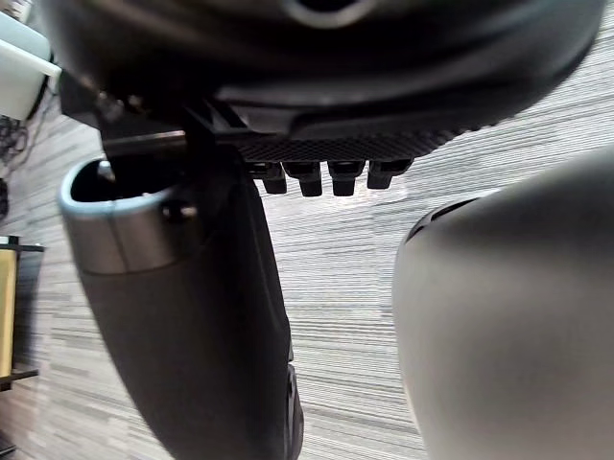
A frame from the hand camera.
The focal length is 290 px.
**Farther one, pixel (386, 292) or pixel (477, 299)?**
Pixel (386, 292)

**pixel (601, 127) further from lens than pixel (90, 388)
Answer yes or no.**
No

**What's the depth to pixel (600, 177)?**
0.181 m

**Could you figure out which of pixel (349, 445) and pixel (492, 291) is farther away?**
Pixel (349, 445)

